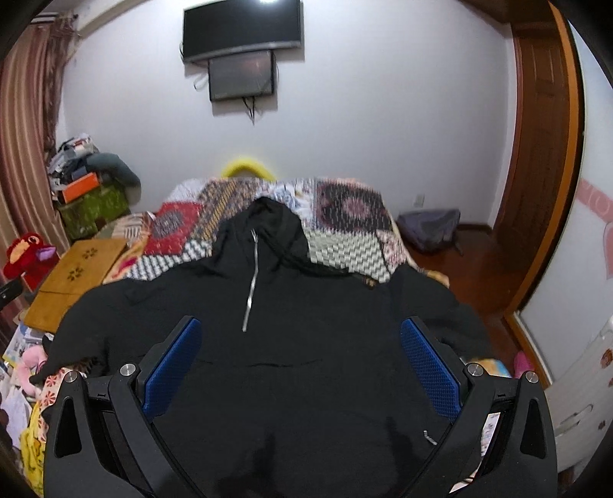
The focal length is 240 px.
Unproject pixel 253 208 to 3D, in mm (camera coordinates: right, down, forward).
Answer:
(-122, -119, 613)

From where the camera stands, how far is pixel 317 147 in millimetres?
1360

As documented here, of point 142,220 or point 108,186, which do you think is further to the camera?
point 108,186

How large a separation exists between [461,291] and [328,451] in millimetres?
1313

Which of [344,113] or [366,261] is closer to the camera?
[366,261]

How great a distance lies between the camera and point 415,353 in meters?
0.09

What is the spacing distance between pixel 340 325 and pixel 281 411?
163 mm

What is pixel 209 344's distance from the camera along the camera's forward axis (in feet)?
1.02

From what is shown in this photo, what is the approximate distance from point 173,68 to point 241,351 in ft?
5.35

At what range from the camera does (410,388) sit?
224 millimetres

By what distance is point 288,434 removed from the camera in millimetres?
193

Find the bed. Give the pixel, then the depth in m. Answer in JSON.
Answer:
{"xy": [345, 238], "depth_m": 0.616}

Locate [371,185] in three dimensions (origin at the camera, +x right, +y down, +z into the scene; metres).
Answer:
(0.495, -0.465, 1.507)

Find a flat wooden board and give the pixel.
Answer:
[77, 276]

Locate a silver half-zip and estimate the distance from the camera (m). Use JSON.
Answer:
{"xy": [252, 284], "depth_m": 0.414}

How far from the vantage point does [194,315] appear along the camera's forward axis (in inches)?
13.86

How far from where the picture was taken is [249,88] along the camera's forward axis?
42.15 inches

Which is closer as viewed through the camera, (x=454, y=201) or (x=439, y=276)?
(x=439, y=276)

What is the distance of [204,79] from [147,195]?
0.93 meters

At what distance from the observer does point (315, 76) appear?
1097 millimetres
